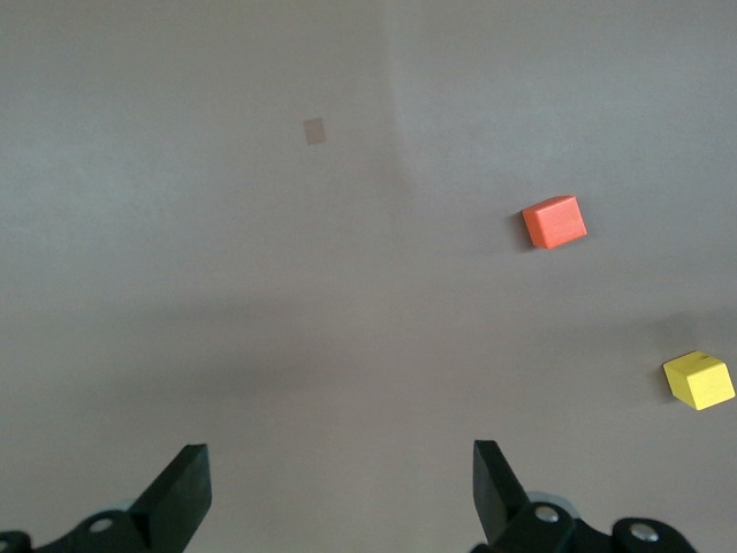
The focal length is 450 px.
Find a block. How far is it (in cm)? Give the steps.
Pixel: (699, 380)
Edge pixels: (690, 354), (709, 406)
Size in pixels = sqrt((709 - 690)**2 + (406 - 354)**2) = 55 px
Physical size ~ 6.5 cm
Distance = focal length * physical size / size in pixels = 450 * 6.5 / 55 = 53.2 cm
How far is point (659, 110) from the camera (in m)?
0.537
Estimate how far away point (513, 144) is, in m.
0.544
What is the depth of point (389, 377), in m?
0.591
